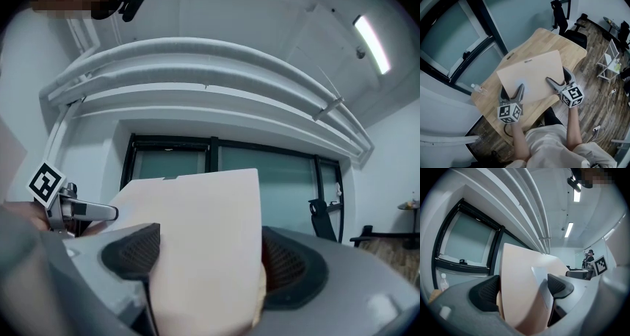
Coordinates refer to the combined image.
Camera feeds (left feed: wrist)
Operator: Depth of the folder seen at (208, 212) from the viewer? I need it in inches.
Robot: 4.1
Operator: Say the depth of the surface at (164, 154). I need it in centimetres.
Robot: 116.4
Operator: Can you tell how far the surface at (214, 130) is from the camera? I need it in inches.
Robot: 41.5
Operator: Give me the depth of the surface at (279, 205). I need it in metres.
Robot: 1.195
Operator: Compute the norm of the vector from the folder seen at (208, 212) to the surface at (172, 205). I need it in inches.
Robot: 1.7
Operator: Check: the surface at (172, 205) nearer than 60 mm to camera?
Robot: no
